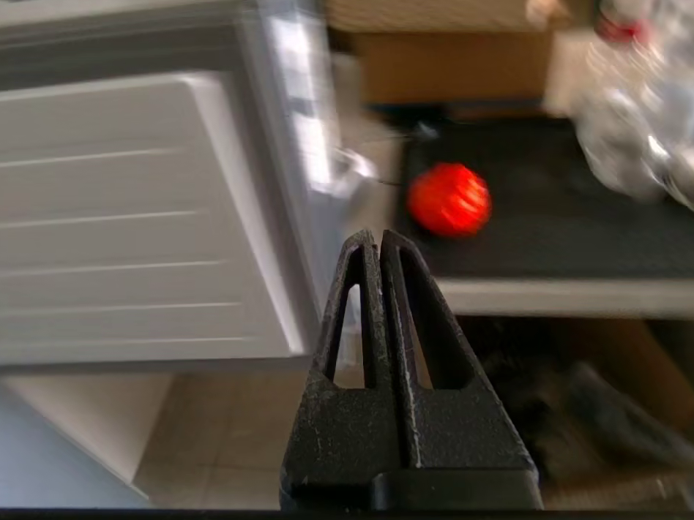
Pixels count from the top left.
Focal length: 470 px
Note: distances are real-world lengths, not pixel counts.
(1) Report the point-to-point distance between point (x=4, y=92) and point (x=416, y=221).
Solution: 44.4 cm
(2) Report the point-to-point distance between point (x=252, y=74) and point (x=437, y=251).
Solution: 34.0 cm
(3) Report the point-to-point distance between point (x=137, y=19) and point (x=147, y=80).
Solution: 3.4 cm
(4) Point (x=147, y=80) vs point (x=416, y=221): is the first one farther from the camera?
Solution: Nope
